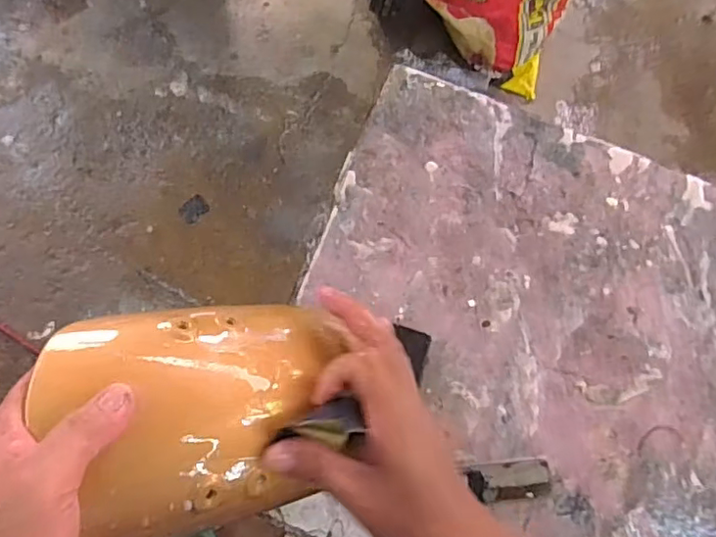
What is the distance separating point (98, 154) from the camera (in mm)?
1396

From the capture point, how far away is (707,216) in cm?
80.6

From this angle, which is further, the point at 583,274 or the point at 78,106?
the point at 78,106

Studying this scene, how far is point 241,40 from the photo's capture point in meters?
1.532

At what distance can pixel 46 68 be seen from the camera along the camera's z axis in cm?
141.4

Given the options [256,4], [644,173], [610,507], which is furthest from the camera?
[256,4]

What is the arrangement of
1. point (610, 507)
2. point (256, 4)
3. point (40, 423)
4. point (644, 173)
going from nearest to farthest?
1. point (40, 423)
2. point (610, 507)
3. point (644, 173)
4. point (256, 4)

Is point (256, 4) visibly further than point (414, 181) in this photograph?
Yes

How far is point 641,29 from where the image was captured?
167.9cm

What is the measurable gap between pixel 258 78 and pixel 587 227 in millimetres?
1041

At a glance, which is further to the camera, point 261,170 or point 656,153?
point 656,153

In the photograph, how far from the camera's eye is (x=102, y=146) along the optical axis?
1.400 m

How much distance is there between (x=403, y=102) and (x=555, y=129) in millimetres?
212

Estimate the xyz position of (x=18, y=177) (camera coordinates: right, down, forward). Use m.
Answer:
(-0.847, -0.229, 1.343)

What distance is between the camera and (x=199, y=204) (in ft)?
4.615

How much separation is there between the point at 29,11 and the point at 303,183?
35.30 inches

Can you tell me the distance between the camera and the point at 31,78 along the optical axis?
1.400m

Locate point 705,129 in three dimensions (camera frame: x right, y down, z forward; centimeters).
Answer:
(96.0, -39.8, 166.9)

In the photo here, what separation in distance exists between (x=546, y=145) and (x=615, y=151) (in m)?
0.102

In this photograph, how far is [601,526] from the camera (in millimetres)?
688

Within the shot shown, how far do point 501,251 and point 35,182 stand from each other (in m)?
1.166

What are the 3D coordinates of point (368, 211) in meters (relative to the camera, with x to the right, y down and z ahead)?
(0.012, -0.077, 0.736)

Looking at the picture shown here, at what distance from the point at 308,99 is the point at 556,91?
0.701 m
